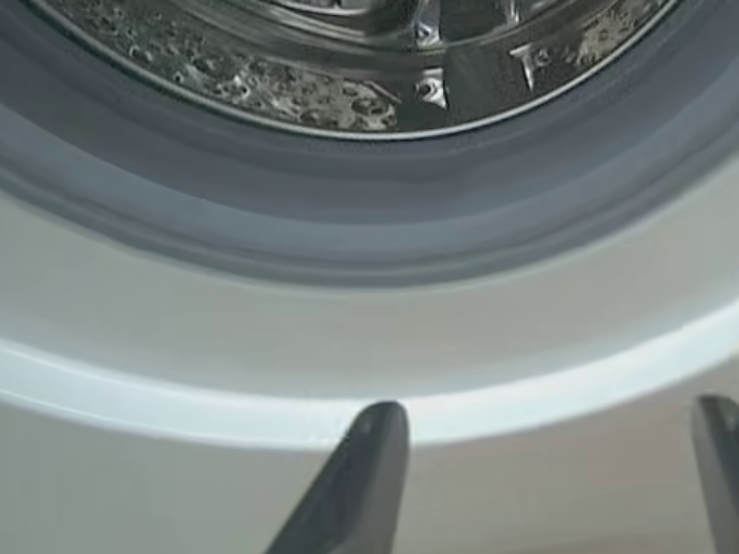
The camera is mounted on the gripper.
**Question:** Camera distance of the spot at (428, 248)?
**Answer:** 255 mm.

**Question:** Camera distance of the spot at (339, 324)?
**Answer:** 278 mm.

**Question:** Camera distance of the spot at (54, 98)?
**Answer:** 232 mm.

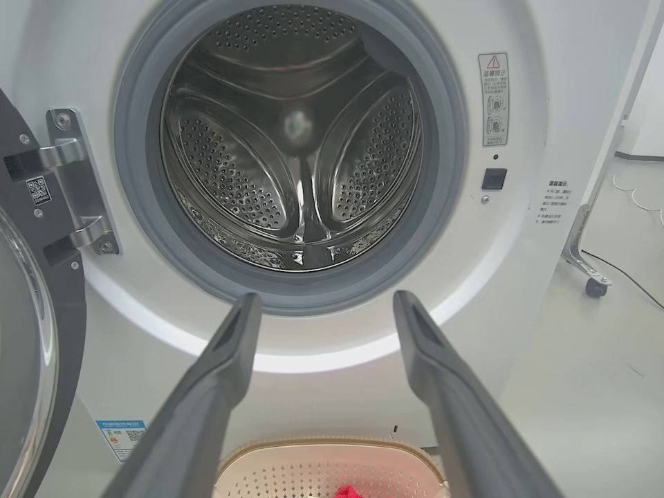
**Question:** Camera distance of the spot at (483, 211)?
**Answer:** 339 mm.

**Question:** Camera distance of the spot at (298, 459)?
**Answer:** 406 mm.

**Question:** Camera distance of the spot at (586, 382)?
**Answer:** 783 mm.

